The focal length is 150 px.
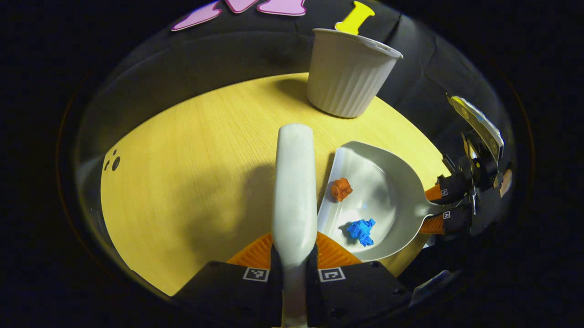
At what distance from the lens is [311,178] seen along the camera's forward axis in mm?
124

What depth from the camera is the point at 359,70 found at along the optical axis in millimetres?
196

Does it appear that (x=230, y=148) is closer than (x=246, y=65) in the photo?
Yes

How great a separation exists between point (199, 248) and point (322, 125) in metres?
0.358

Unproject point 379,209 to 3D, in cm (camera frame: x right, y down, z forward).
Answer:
(15.5, 8.6, 21.4)

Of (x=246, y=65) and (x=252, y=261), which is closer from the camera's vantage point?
(x=252, y=261)

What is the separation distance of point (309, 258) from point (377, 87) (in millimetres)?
358

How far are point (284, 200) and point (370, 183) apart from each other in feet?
0.633

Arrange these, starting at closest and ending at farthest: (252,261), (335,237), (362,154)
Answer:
(252,261) → (335,237) → (362,154)

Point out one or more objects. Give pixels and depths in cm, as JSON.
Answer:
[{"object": "white broom", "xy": [294, 182], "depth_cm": 11.9}, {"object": "wooden table", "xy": [191, 150], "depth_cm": 23.6}, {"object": "white ribbed garbage bin", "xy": [347, 75], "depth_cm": 21.6}]

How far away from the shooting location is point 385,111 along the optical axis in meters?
0.396

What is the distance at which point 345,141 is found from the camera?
0.953ft

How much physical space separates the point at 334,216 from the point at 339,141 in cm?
17.3

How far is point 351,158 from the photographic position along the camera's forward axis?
0.838 feet

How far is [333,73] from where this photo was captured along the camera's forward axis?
227 millimetres

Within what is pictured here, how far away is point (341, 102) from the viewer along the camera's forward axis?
0.923 feet

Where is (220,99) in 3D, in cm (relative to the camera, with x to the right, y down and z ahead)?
(-19.8, -21.2, 32.9)

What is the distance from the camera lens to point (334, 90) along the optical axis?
0.861 feet
